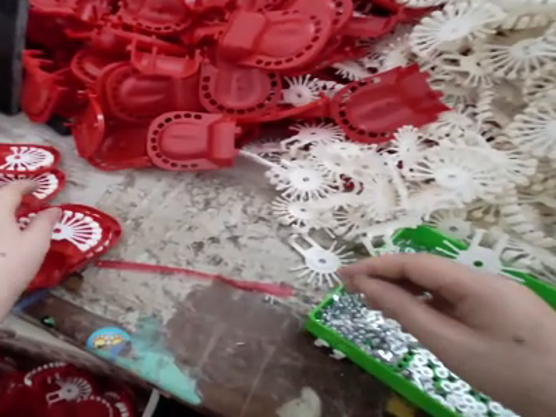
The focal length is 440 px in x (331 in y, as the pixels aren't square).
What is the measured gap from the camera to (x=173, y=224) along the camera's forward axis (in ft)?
1.316

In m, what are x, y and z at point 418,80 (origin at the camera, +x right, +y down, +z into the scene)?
(0.127, -0.161, 0.437)

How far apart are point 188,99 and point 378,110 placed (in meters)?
0.184

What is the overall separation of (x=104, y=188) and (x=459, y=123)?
0.350 metres

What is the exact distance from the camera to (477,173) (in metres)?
0.397

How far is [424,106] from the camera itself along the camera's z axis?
0.442m

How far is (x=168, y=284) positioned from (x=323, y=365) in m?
0.137

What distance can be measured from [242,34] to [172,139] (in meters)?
0.147

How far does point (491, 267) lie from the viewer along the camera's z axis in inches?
15.13

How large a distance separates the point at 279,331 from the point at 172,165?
0.722 ft

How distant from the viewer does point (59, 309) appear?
0.326 m

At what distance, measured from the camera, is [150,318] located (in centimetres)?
33.7

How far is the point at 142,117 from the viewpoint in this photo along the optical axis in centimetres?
44.0

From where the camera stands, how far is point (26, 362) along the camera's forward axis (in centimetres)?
85.7

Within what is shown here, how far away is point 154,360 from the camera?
31.7 cm

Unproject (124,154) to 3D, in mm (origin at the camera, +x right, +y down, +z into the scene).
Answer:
(-164, -76, 440)

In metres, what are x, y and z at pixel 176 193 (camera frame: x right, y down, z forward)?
(-0.102, -0.019, 0.427)
